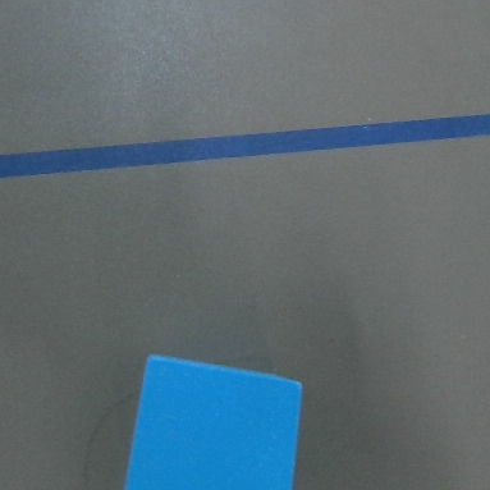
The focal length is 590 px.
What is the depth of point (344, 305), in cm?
24.3
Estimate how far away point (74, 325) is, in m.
0.23
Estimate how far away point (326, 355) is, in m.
0.24
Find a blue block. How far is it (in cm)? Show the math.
Pixel: (218, 426)
Edges: (137, 421), (295, 441)
Apparent size = √((295 − 137)² + (441 − 421)²) = 159 px
True size ≈ 4.7 cm
Depth = focal length × true size ÷ apparent size = 590 × 4.7 ÷ 159 = 17.4 cm
